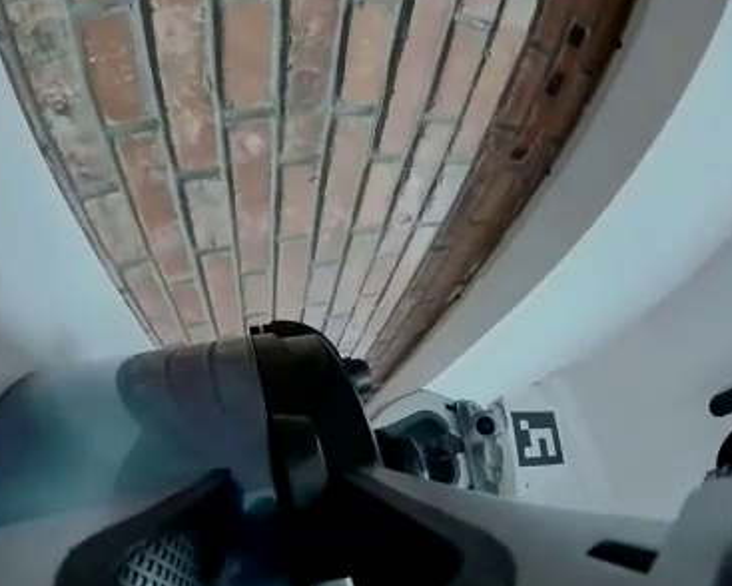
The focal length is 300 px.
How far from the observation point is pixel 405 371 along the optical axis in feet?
3.18

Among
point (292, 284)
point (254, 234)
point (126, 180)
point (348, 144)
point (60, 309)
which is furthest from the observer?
point (292, 284)

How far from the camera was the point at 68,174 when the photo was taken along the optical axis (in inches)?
8.00

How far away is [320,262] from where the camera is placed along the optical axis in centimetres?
48.3

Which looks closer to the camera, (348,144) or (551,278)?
(348,144)

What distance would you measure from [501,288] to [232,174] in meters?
0.52

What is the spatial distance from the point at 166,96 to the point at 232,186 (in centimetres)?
12.1

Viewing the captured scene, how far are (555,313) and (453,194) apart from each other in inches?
17.16

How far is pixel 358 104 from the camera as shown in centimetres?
30.5

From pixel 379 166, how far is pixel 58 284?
390 millimetres

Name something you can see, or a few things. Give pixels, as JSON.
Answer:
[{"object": "round steel pressure cooker", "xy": [30, 429]}]

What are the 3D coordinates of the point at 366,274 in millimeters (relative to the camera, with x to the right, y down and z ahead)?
(1, -35, 560)

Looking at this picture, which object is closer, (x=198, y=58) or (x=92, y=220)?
(x=198, y=58)

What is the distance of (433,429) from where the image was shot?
0.849ft

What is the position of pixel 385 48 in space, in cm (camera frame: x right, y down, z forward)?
(3.3, -24.2, 26.8)

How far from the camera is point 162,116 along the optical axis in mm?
221

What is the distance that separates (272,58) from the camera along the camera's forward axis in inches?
9.14

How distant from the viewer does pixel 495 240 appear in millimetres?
629
